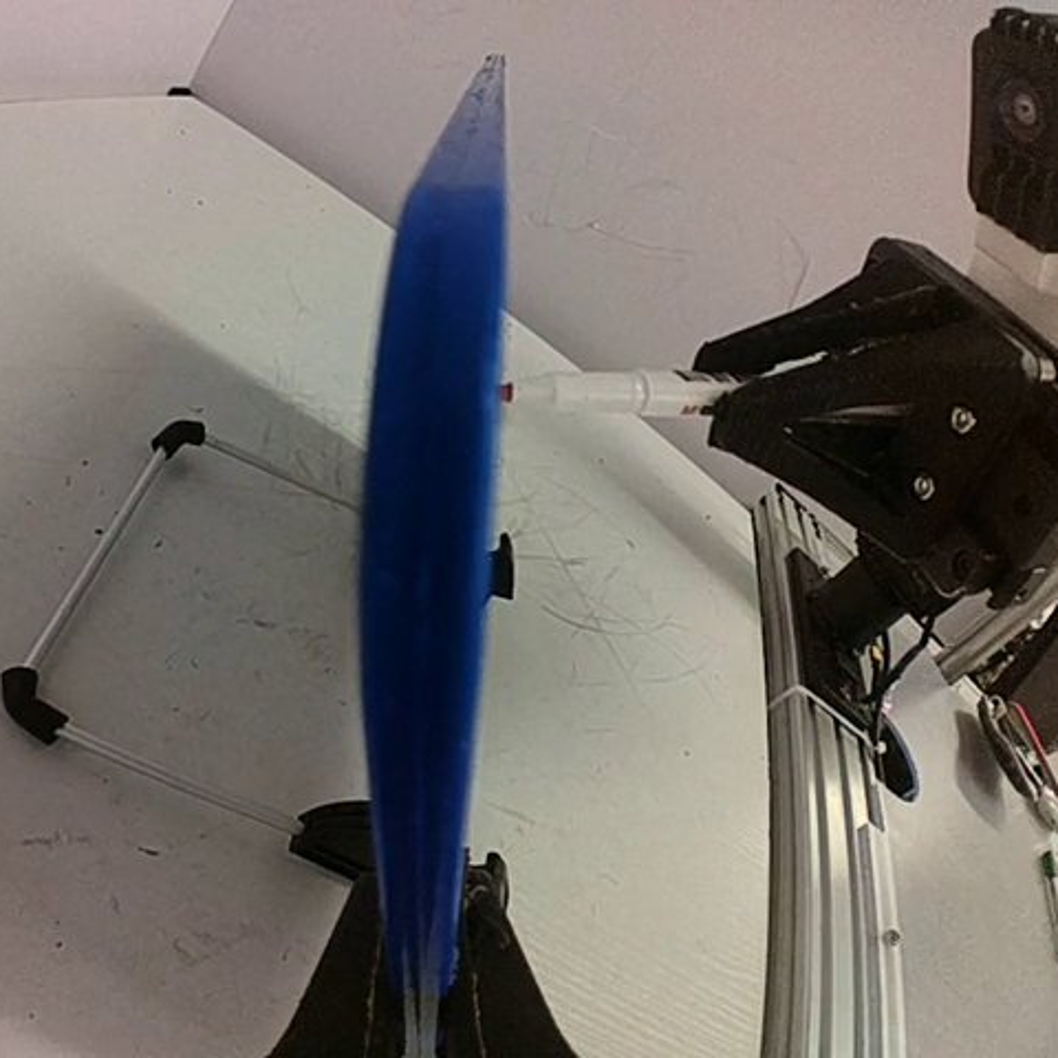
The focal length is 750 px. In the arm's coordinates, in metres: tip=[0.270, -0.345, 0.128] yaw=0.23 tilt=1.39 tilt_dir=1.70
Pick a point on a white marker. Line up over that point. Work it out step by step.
White marker: at (660, 395)
Where the gripper would land: (189, 1036)
Error right in the image ≈ 0.030 m
Error up in the image ≈ 0.096 m
Image right, in the arm's axes = (cos(yaw), sin(yaw)) = (cos(0.23), sin(0.23)) = (0.974, 0.228)
Image up, in the arm's axes = (-sin(yaw), cos(yaw)) = (-0.228, 0.974)
Move = error right × image right + error up × image up = 0.030 × (0.974, 0.228) + 0.096 × (-0.228, 0.974) = (0.007, 0.100) m
Target = tip + move = (0.270, -0.345) + (0.007, 0.100) = (0.277, -0.245) m
Distance to move = √(0.007² + 0.100²) = 0.100 m
Already lined up (within 0.02 m)? 0.100 ≥ 0.02, so no
